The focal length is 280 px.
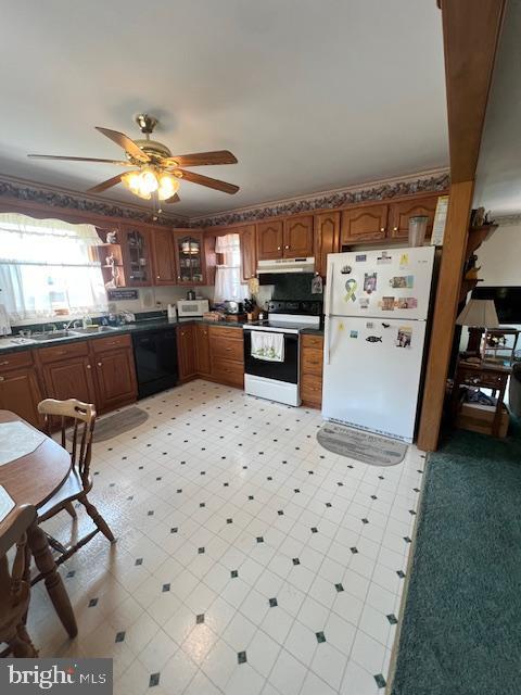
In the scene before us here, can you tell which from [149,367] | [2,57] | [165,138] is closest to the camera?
[2,57]

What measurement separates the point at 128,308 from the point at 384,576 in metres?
3.89

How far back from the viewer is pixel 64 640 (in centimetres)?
120

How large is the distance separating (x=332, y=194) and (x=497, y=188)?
181cm

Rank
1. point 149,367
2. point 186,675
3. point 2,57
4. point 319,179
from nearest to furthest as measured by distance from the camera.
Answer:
point 186,675 → point 2,57 → point 319,179 → point 149,367

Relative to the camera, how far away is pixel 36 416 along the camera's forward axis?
2.66m

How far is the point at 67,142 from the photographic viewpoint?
2088mm

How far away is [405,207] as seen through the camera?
279 centimetres

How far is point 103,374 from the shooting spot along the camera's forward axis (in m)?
3.14

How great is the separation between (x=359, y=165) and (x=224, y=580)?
10.6 ft

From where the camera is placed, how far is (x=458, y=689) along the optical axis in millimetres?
1046

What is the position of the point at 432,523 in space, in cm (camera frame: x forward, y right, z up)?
(174, 106, -109)

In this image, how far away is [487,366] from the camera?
2.50 m

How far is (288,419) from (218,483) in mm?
1158

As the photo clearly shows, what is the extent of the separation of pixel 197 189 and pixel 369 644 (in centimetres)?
370

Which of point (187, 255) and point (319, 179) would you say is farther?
point (187, 255)

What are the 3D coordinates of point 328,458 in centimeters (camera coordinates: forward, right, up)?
(240, 58, -95)

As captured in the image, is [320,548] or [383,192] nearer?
[320,548]

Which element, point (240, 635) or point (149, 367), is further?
point (149, 367)

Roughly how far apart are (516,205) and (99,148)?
16.6ft

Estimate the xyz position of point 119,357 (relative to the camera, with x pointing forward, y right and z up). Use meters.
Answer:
(3.27, -1.63, -0.12)

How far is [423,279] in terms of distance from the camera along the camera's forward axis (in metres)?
2.23

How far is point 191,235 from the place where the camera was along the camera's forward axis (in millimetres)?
4176
